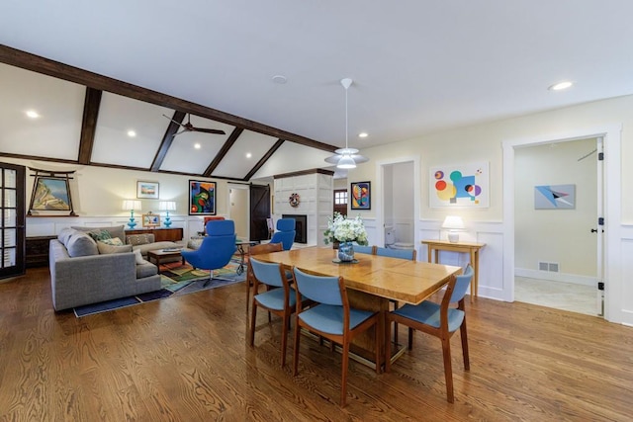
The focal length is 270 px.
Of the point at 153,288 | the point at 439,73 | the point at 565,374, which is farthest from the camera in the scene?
the point at 153,288

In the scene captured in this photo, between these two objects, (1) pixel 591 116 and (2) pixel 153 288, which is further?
(2) pixel 153 288

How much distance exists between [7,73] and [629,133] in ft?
27.4

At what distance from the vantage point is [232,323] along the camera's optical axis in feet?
9.53

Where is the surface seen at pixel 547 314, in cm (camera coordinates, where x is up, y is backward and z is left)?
(-121, -312, -270)

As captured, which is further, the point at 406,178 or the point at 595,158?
the point at 406,178

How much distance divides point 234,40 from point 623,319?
15.6 ft

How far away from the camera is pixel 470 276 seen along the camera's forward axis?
1.83 metres

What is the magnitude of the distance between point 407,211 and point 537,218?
2582 millimetres

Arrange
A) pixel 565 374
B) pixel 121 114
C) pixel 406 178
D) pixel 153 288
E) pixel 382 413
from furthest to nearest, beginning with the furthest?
pixel 406 178 > pixel 121 114 > pixel 153 288 > pixel 565 374 > pixel 382 413

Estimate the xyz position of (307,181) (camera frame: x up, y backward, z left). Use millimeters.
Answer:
(806, -7258, 255)

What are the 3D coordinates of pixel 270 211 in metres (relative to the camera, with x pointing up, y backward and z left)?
(0.00, -9.81, 1.69)

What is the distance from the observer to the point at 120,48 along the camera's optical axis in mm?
2141

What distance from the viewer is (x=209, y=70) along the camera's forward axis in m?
2.48

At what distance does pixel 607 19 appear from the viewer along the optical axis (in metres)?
1.77

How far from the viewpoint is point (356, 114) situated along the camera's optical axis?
3547mm

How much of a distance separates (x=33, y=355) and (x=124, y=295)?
4.44 feet

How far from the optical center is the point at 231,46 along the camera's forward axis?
83.0 inches

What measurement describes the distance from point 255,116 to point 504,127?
3.43 metres

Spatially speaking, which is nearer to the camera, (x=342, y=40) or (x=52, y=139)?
(x=342, y=40)

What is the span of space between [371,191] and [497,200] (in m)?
2.06

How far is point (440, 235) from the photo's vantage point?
425 cm

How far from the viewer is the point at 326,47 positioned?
212 cm
